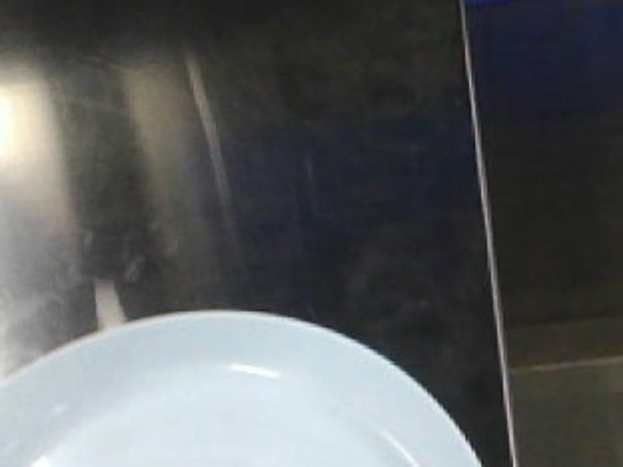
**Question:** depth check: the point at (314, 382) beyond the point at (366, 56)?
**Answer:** No

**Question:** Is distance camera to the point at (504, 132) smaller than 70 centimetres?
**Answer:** No

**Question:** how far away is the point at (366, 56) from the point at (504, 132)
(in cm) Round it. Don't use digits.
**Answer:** Fifty-four centimetres

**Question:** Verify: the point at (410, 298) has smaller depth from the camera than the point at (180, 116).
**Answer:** Yes

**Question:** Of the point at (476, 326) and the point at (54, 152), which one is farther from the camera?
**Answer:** The point at (54, 152)

